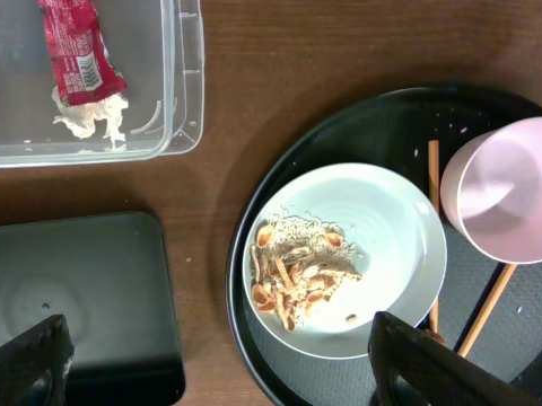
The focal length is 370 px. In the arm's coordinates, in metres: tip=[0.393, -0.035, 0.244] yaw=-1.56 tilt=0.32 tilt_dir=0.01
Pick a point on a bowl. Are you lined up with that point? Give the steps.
Bowl: pixel (509, 174)
Going straight down, the gripper lands at: (222, 203)
Offset right in the picture ~ 0.266 m
Offset up in the picture ~ 0.030 m
Picture right, in the arm's axes = (cos(yaw), sin(yaw)) = (cos(-1.56), sin(-1.56)) = (0.011, -1.000)
Picture up, in the arm's axes = (-sin(yaw), cos(yaw)) = (1.000, 0.011)
Move = offset right * picture right + offset up * picture up = 0.266 * (0.011, -1.000) + 0.030 * (1.000, 0.011) = (0.033, -0.266) m
New position = tip + move = (0.393, -0.035) + (0.033, -0.266) = (0.426, -0.301) m
Length of the move = sqrt(0.033**2 + (-0.266)**2) = 0.268 m
Lined up (within 0.02 m)? 0.268 >= 0.02, so no
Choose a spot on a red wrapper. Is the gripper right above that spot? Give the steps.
Red wrapper: pixel (88, 78)
Going straight down, the gripper lands at: (222, 203)
Offset right in the picture ~ -0.108 m
Offset up in the picture ~ 0.105 m
Picture right, in the arm's axes = (cos(yaw), sin(yaw)) = (cos(-1.56), sin(-1.56)) = (0.011, -1.000)
Picture up, in the arm's axes = (-sin(yaw), cos(yaw)) = (1.000, 0.011)
Move = offset right * picture right + offset up * picture up = -0.108 * (0.011, -1.000) + 0.105 * (1.000, 0.011) = (0.104, 0.109) m
New position = tip + move = (0.393, -0.035) + (0.104, 0.109) = (0.497, 0.074) m
Length of the move = sqrt(0.104**2 + 0.109**2) = 0.151 m
Lined up (within 0.02 m)? 0.151 >= 0.02, so no
